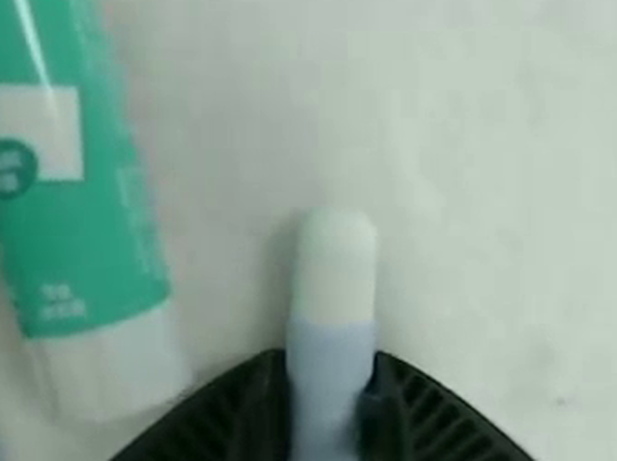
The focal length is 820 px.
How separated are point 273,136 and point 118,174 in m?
0.029

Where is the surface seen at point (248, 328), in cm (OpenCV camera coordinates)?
(-1.1, 1.8, 15.2)

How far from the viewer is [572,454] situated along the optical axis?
0.160m

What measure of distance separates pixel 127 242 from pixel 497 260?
0.066m

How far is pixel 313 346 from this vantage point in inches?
5.18

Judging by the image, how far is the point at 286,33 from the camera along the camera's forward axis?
0.466ft

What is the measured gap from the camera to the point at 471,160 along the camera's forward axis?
0.483 ft

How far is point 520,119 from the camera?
14.6cm

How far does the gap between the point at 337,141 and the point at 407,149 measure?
0.012 meters

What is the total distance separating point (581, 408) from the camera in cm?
15.8

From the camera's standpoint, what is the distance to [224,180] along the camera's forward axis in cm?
14.7

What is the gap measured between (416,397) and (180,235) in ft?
0.173

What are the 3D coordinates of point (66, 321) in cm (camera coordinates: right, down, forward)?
(-3.7, 1.4, 13.0)

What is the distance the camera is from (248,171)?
5.74 inches

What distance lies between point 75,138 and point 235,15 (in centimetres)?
3.6

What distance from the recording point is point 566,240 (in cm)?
15.1

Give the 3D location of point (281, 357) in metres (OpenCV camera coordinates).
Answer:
(-0.005, 0.021, 0.137)
